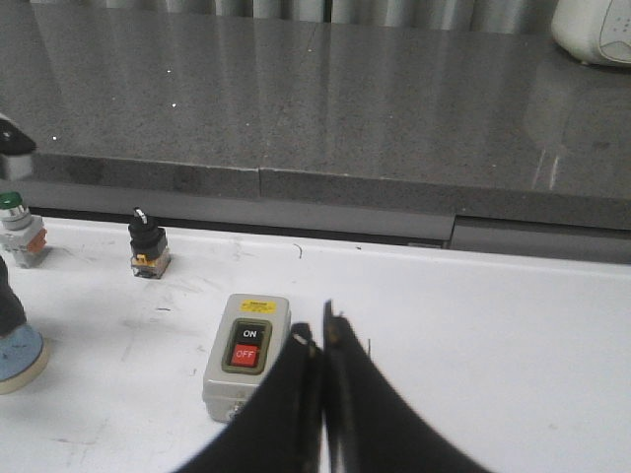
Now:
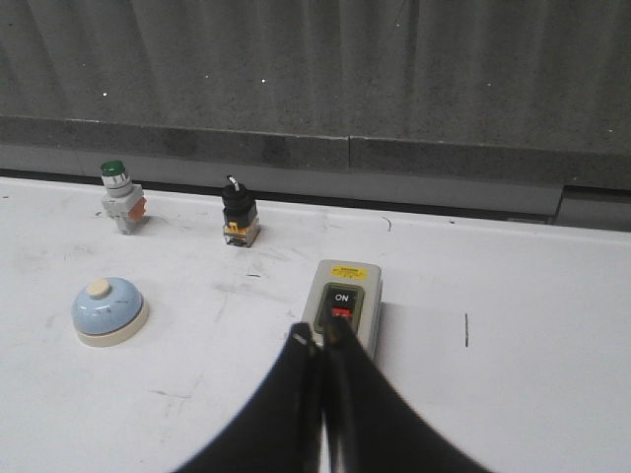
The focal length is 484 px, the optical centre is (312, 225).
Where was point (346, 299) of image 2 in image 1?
[254, 334]
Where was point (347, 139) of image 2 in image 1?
[258, 170]
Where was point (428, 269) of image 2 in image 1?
[335, 296]
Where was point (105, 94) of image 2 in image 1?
[1, 116]
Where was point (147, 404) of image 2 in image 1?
[47, 454]
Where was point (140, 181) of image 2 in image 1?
[40, 209]
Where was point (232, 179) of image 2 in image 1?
[139, 212]
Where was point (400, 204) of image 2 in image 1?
[311, 231]
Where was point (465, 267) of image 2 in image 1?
[370, 293]
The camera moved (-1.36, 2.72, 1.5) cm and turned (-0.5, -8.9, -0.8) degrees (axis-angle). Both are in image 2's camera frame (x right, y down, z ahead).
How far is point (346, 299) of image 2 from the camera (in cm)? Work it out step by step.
Same point in image 1: (254, 334)
Lens distortion: small
Corrected for the turn = (254, 334) rotated by (0.5, 8.9, 0.8) degrees = (328, 329)
Shift in y = 329 - 299 = 30 px
Pixels from centre = 329 - 225 = 104 px
Depth = (focal length * move down - pixels from centre * move ahead) / shift = (484 * 2.72 - 104 * 1.5) / 30 = (1316.48 - 156) / 30 = 1160.48 / 30 = 38.7 cm
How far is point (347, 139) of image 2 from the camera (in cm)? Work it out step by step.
Same point in image 1: (258, 170)
Lens distortion: small
Corrected for the turn = (258, 170) rotated by (0.5, 8.9, 0.8) degrees = (334, 166)
Shift in y = 166 - 139 = 27 px
Pixels from centre = 166 - 225 = -59 px
Depth = (focal length * move down - pixels from centre * move ahead) / shift = (484 * 2.72 - (-59) * 1.5) / 27 = (1316.48 - (-88.5)) / 27 = 1404.98 / 27 = 52.0 cm
